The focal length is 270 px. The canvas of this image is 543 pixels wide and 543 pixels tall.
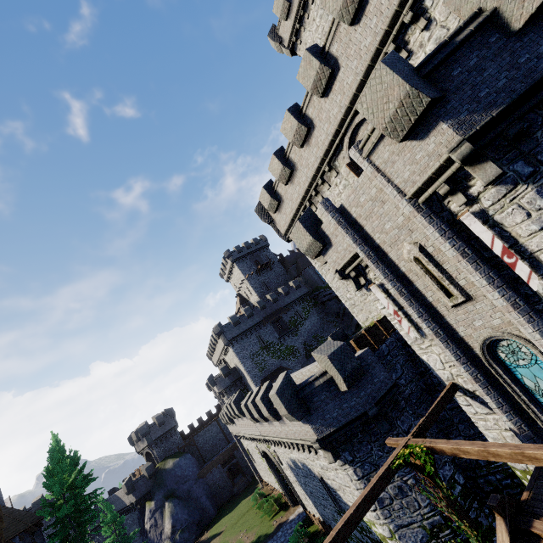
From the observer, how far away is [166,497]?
41.1 meters

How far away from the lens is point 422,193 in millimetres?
8781

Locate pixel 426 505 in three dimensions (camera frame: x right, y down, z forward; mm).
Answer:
(7058, 10654, 12375)

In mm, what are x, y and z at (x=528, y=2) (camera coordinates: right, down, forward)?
(6270, -6581, 6633)

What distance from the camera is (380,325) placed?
1655cm

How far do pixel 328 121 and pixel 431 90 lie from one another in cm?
773

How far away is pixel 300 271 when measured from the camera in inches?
2335

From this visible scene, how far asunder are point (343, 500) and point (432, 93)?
2003 cm

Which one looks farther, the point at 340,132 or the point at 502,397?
the point at 340,132

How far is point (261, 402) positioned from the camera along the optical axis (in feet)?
57.0

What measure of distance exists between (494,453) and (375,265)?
6699 millimetres

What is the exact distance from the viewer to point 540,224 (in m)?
7.18

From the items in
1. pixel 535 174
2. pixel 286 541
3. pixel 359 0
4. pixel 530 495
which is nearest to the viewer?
pixel 535 174

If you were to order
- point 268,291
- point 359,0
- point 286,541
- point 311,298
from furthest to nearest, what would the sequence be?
point 268,291 > point 311,298 > point 286,541 > point 359,0

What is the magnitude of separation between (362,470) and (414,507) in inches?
99.0

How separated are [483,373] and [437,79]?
32.4 feet

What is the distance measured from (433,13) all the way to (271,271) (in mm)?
54826

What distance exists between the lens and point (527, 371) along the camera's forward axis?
9.02m

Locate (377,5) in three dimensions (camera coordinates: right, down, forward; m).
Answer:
(4.11, -10.34, 10.55)

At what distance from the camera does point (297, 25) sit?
2525cm

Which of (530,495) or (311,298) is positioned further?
(311,298)

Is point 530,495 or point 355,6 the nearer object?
point 530,495

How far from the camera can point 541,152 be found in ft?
23.3
